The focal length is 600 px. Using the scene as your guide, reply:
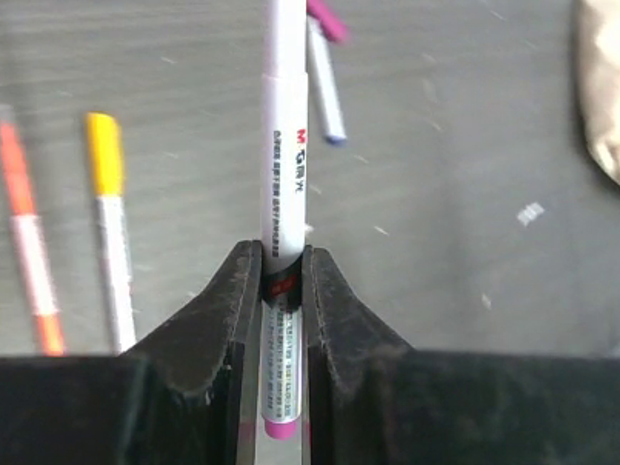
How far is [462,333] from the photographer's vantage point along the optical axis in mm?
469

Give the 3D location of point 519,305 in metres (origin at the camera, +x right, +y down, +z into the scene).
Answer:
(0.172, 0.060, 0.509)

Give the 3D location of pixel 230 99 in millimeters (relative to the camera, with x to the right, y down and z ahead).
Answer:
(-47, -78, 348)

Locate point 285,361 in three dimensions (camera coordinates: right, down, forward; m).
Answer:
(-0.006, 0.032, 0.156)

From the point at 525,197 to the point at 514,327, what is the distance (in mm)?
108

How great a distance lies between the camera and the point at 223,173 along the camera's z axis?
0.35 metres

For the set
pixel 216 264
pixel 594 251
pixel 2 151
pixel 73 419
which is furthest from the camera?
pixel 594 251

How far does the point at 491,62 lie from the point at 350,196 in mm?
187

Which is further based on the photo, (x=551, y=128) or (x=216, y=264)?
(x=551, y=128)

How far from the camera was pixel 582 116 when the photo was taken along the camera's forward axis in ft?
1.85

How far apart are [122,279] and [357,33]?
0.23m

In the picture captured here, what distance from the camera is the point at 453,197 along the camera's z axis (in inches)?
18.18

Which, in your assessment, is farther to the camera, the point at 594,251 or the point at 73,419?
the point at 594,251

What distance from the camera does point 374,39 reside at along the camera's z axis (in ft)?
1.36

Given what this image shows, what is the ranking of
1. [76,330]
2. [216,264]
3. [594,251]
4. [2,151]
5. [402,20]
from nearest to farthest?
[2,151] < [76,330] < [216,264] < [402,20] < [594,251]

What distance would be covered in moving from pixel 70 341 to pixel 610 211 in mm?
508

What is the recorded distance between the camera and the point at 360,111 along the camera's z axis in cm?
40.7

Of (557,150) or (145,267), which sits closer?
(145,267)

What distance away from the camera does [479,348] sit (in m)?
0.48

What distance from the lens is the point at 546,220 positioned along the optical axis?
532 millimetres

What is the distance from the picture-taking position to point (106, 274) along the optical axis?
0.31m

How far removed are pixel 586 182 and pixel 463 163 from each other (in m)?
0.17

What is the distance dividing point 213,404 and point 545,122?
0.53m
